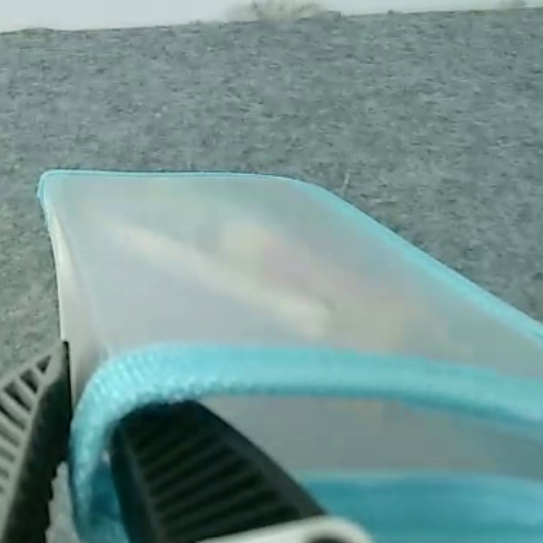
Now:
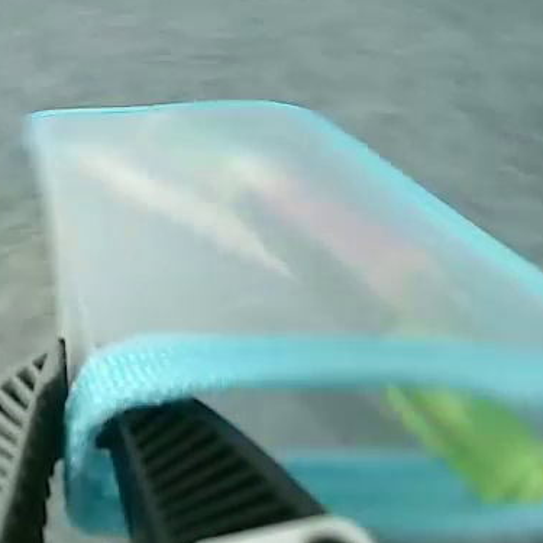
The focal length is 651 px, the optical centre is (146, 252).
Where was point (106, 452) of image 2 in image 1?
moved
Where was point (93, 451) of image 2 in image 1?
moved
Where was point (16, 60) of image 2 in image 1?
[91, 110]
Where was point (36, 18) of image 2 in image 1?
[114, 70]
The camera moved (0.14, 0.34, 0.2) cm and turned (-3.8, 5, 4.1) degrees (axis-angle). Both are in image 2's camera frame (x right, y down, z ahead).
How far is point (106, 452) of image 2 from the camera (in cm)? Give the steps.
Match in image 1: it moved, so can't triangulate
Estimated depth ~ 11.0 cm
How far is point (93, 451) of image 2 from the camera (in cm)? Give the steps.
Match in image 1: it moved, so can't triangulate
Estimated depth ~ 10.9 cm
